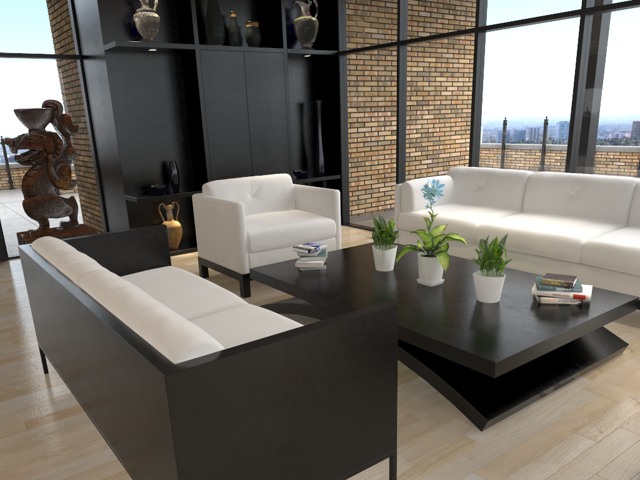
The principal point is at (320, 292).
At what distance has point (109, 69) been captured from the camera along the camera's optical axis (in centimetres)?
532

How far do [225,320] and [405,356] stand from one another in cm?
91

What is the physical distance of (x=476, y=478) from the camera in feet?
6.97

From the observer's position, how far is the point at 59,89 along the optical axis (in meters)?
5.87

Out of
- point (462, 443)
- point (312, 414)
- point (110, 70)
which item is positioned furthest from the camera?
point (110, 70)

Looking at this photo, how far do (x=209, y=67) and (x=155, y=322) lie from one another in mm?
4642

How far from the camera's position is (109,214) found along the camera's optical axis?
626cm

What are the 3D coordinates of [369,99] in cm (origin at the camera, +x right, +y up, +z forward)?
(56, 220, 627)

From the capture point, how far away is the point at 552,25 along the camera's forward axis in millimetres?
4436

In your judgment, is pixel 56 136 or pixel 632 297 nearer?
pixel 632 297

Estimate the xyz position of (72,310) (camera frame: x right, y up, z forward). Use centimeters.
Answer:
(-95, -7, 212)

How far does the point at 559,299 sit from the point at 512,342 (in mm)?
630

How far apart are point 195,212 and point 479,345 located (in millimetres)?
3036

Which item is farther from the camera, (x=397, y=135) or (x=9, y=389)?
(x=397, y=135)

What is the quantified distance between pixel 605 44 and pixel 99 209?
5.29 meters

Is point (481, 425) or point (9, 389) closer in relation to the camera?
point (481, 425)

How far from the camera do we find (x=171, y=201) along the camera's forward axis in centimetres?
600

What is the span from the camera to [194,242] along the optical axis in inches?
242

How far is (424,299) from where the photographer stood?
122 inches

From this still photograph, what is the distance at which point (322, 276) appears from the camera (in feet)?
11.8

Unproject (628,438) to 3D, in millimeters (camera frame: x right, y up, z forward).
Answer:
(1310, -618, 2343)

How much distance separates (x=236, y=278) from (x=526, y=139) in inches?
110

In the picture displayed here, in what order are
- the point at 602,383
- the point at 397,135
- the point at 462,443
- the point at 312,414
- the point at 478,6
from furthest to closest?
the point at 397,135 → the point at 478,6 → the point at 602,383 → the point at 462,443 → the point at 312,414
